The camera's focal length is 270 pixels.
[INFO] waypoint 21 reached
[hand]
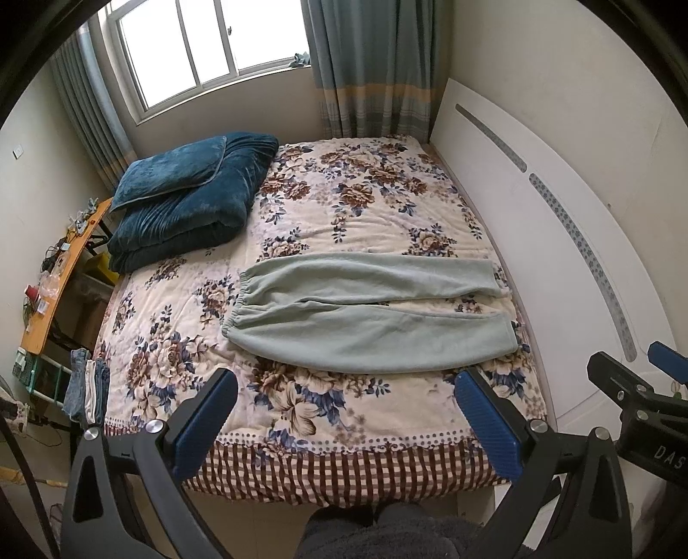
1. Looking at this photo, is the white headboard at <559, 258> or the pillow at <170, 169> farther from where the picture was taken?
the pillow
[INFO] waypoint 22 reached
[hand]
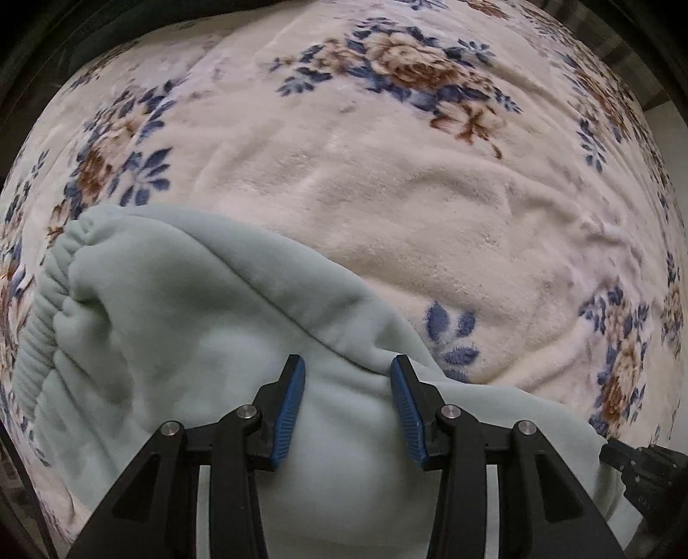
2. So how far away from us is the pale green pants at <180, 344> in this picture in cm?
10.0 centimetres
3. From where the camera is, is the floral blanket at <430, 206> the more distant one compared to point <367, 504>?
yep
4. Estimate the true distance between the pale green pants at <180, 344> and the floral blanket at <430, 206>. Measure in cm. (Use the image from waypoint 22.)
15.2 centimetres
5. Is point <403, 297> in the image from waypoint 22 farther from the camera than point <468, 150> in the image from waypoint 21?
nope
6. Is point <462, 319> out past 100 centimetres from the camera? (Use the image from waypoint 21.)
nope
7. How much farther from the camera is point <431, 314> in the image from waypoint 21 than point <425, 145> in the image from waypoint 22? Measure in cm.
64.1 centimetres
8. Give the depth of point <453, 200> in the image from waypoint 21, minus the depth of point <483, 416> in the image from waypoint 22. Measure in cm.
101.5 centimetres
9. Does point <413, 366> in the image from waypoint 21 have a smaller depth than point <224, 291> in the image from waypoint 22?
nope
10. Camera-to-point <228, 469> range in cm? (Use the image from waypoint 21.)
54.3 centimetres
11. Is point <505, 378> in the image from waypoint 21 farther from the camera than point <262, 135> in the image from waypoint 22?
yep
